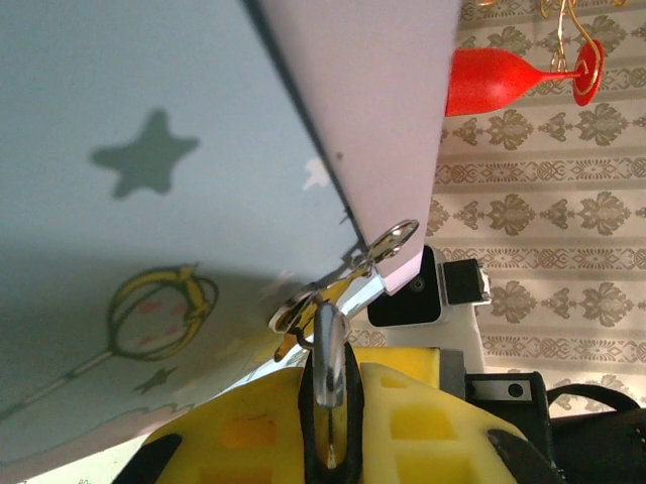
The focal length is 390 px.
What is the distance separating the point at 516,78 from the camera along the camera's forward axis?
46.9 centimetres

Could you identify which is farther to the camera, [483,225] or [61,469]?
[483,225]

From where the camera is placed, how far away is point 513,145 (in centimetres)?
63.9

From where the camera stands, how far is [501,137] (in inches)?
25.33

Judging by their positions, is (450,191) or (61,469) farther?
(450,191)

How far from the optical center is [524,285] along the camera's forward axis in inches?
24.56

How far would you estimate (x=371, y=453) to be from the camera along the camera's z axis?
0.188 ft

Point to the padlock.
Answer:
[328,353]

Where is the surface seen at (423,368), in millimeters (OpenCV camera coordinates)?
(31, 40, 124)

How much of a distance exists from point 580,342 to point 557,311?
57mm

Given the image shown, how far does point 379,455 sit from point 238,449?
2.1 centimetres

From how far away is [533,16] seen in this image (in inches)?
25.38

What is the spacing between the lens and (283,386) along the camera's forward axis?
0.08 meters

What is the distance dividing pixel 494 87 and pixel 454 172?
19.8 centimetres

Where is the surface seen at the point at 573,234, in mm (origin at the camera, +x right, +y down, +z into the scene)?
(390, -13, 614)

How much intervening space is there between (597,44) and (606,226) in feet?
0.93

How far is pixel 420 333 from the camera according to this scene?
8.08 inches

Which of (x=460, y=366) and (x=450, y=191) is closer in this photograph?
(x=460, y=366)
